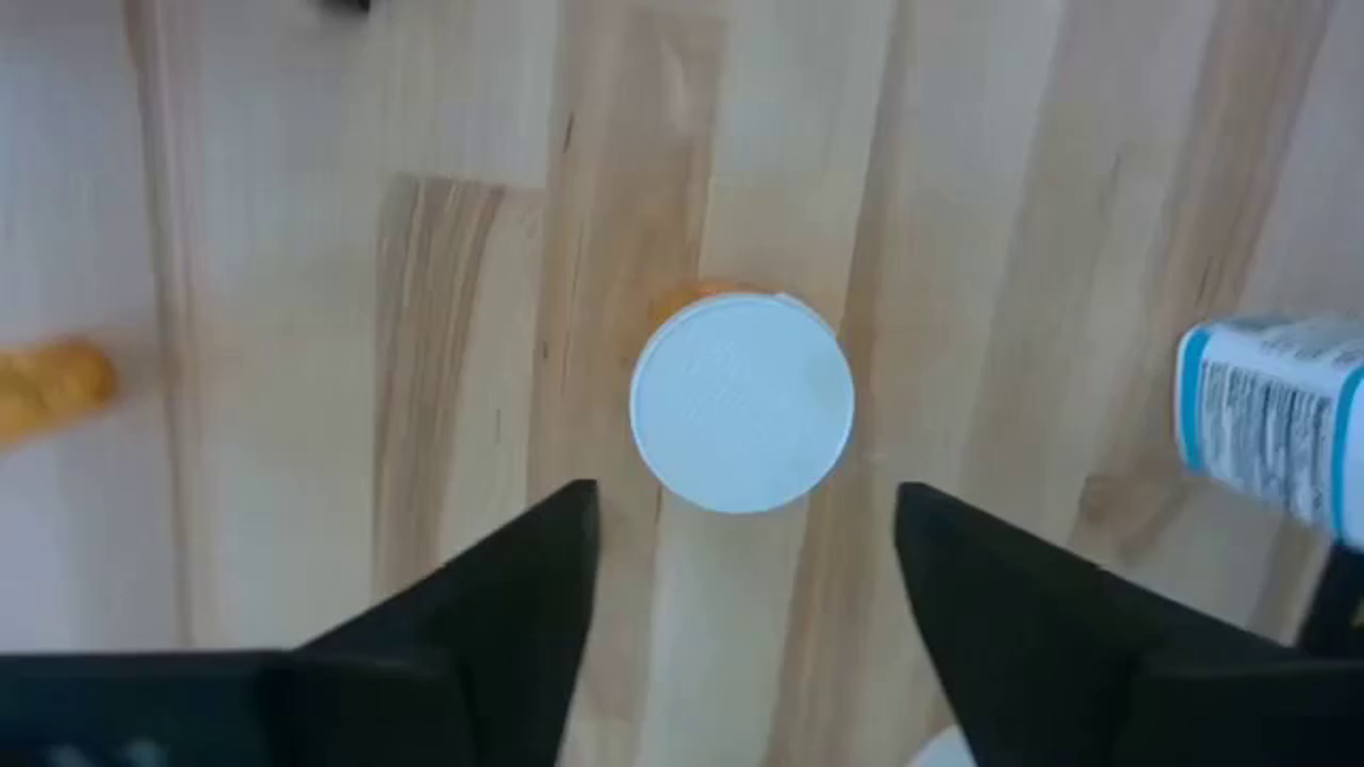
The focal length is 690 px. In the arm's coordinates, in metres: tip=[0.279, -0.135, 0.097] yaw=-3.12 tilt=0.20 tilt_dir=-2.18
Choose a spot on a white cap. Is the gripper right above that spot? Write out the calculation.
White cap: at (740, 386)
Where the gripper would land: (722, 458)
Offset right in the picture ≈ 0.003 m
Offset up in the picture ≈ 0.014 m
Picture right, in the arm's axes = (cos(yaw), sin(yaw)) = (cos(-3.12), sin(-3.12)) = (-1.000, -0.022)
Picture up, in the arm's axes = (-sin(yaw), cos(yaw)) = (0.022, -1.000)
Move = offset right × picture right + offset up × picture up = 0.003 × (-1.000, -0.022) + 0.014 × (0.022, -1.000) = (-0.003, -0.014) m
Goal = tip + move = (0.279, -0.135) + (-0.003, -0.014) = (0.276, -0.149) m
Length of the move = √((-0.003)² + (-0.014)²) = 0.014 m
Lined up (within 0.02 m)? 0.014 < 0.02, so yes
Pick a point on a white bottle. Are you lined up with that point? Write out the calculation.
White bottle: at (1271, 369)
Where the gripper would land: (722, 458)
Offset right in the picture ≈ 0.147 m
Offset up in the picture ≈ 0.011 m
Picture right, in the arm's axes = (cos(yaw), sin(yaw)) = (cos(-3.12), sin(-3.12)) = (-1.000, -0.022)
Picture up, in the arm's axes = (-sin(yaw), cos(yaw)) = (0.022, -1.000)
Move = offset right × picture right + offset up × picture up = 0.147 × (-1.000, -0.022) + 0.011 × (0.022, -1.000) = (-0.147, -0.014) m
Goal = tip + move = (0.279, -0.135) + (-0.147, -0.014) = (0.132, -0.149) m
Length of the move = √((-0.147)² + (-0.014)²) = 0.148 m
Lined up (within 0.02 m)? 0.148 ≥ 0.02, so no
